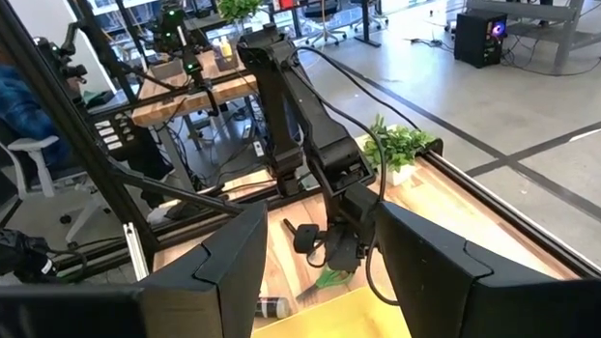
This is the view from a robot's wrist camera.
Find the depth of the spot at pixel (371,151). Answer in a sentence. Measured from the camera, the spot at pixel (371,151) is 28.5 inches away.
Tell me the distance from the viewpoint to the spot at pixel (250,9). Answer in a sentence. The camera sees the spot at pixel (250,9) at a depth of 64.8 inches.
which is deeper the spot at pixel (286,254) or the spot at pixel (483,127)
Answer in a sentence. Of the spot at pixel (286,254) and the spot at pixel (483,127), the camera is farther from the spot at pixel (483,127).
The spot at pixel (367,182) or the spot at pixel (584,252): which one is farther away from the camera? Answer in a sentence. In this photo, of the spot at pixel (367,182) and the spot at pixel (584,252), the more distant one is the spot at pixel (584,252).
